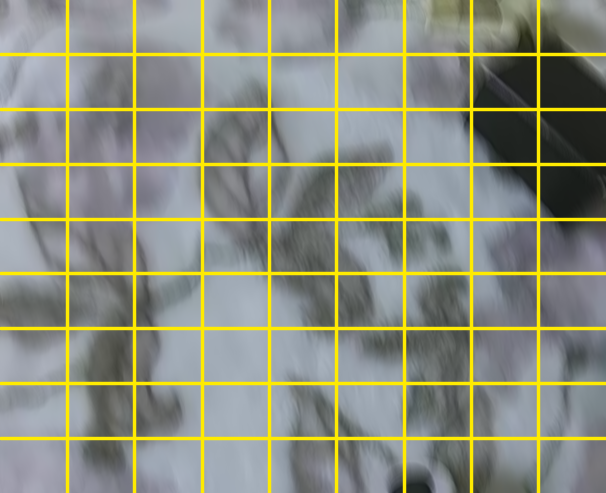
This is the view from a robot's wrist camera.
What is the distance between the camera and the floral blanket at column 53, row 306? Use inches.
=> 5.5 inches
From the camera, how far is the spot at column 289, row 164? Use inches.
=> 6.2 inches
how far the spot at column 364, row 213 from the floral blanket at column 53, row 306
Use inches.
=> 3.6 inches
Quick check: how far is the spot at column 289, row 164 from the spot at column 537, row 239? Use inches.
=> 3.1 inches
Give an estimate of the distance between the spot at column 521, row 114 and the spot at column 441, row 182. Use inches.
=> 1.3 inches
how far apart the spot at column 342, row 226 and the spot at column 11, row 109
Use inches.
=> 4.9 inches
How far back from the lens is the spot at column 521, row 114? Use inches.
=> 5.7 inches
